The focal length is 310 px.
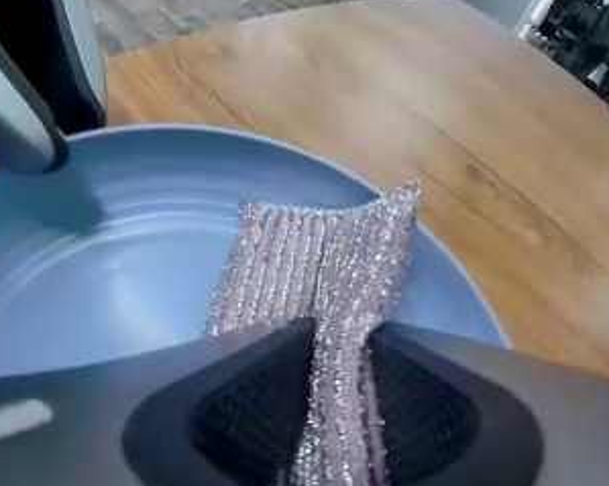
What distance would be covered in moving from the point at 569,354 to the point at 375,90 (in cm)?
23.4

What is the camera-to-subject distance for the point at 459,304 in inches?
5.20

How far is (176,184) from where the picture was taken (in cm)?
13.1

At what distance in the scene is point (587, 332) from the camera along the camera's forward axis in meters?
0.16

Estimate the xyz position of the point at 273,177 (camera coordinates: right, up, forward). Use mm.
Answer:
(-14, 29, 134)

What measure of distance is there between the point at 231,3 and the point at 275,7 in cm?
31.7

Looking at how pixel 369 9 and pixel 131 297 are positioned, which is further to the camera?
pixel 369 9

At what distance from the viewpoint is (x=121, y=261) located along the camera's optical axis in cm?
12.1

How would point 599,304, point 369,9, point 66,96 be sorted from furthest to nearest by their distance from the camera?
point 369,9 → point 599,304 → point 66,96

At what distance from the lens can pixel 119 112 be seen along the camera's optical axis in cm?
16.1

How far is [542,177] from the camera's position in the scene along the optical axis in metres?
0.22

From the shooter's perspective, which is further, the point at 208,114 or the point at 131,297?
the point at 208,114

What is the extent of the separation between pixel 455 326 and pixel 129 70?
25.3cm

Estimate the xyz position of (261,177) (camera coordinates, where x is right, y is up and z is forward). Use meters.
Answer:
(-0.019, 0.029, 0.135)

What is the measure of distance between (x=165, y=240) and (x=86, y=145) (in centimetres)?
5.2

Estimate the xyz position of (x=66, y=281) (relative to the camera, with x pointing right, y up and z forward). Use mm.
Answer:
(-96, -20, 112)

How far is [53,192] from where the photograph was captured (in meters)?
0.11

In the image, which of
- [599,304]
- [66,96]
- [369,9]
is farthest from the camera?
[369,9]

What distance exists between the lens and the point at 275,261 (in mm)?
131

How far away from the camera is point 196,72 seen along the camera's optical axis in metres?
0.19

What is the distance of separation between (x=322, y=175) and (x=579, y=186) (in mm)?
280

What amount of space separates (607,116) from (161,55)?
0.69 meters

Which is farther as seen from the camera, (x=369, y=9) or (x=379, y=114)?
(x=369, y=9)
